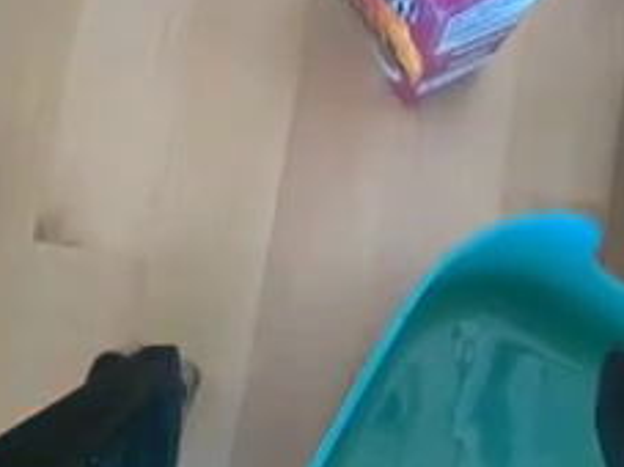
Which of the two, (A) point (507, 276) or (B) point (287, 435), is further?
(B) point (287, 435)

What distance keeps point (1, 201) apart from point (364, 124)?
15.1cm

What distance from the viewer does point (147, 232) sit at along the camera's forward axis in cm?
36.4

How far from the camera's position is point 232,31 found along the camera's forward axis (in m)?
0.375

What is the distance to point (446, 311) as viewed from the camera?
0.364 meters

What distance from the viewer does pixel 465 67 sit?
1.101ft

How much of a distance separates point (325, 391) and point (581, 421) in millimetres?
106

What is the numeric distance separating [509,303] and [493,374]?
0.102 ft

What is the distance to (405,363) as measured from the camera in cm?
36.3

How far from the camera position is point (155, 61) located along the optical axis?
1.217 ft

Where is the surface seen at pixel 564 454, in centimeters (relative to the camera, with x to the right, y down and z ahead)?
(10.3, 9.0, 36.4)

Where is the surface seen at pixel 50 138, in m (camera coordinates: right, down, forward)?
(-0.106, -0.039, 0.364)

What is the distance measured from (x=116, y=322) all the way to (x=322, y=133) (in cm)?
11.5

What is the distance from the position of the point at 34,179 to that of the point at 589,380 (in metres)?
0.242

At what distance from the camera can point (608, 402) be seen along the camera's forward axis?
0.340 ft

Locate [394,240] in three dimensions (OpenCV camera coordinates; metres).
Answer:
(0.034, 0.003, 0.371)

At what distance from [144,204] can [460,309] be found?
5.33 inches

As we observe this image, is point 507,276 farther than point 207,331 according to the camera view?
No

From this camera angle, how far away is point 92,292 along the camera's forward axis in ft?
1.179

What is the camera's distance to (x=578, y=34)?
38.7cm
